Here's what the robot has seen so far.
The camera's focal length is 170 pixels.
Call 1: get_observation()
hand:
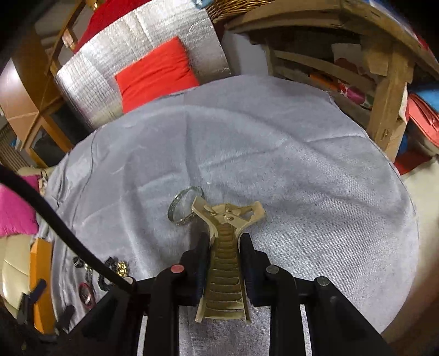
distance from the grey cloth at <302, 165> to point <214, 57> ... 84.9 centimetres
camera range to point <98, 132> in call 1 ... 55.7 centimetres
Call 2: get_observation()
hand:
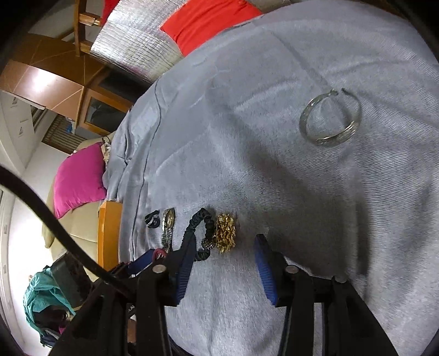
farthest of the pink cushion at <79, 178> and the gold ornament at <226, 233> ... the pink cushion
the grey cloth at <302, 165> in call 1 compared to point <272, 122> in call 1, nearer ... the grey cloth at <302, 165> in call 1
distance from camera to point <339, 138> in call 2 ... 10.7 centimetres
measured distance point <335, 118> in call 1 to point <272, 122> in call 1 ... 13.5 centimetres
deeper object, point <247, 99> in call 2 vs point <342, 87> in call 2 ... point <247, 99> in call 2
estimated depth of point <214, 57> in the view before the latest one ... 69.0 centimetres
